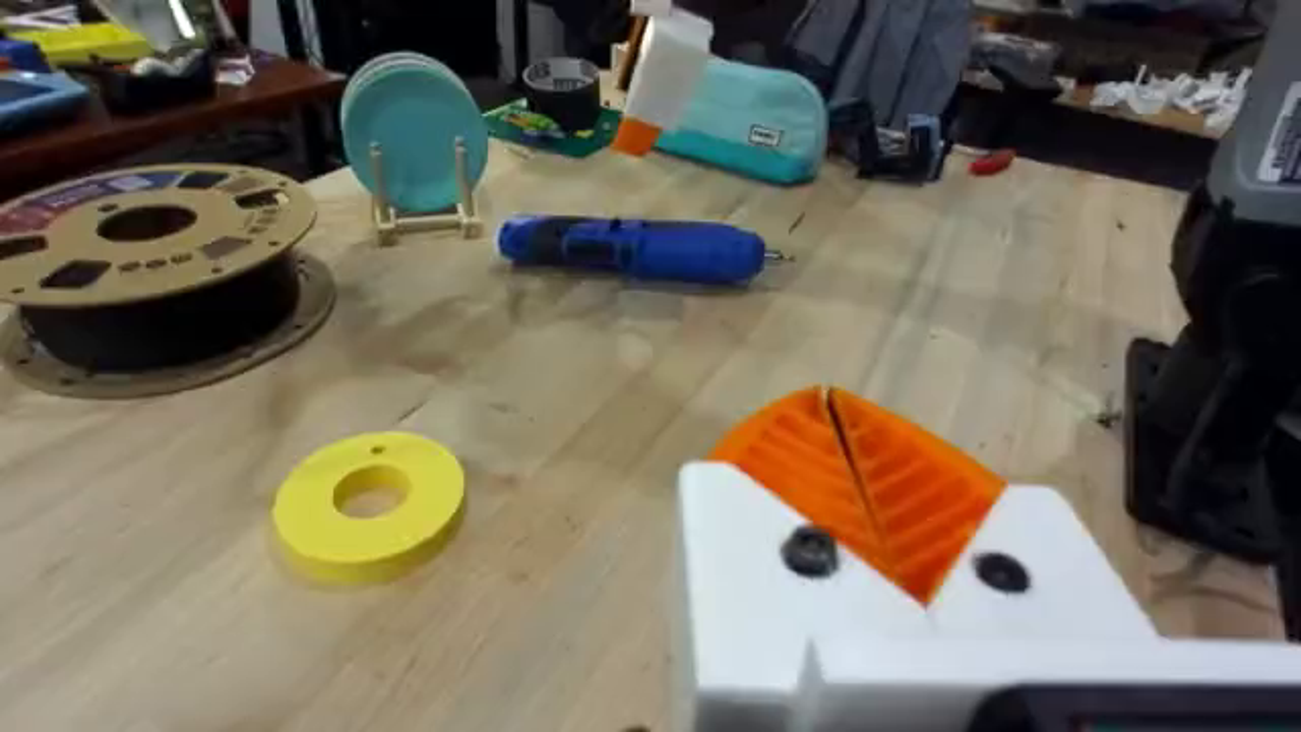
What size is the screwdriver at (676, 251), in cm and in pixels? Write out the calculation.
True size ~ 24.3 cm
Edges: (498, 244), (789, 256)
Size in pixels = sqrt((789 - 498)**2 + (256 - 244)**2) = 291 px
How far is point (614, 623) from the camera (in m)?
0.329
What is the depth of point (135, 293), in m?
0.403
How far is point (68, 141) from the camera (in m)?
1.020
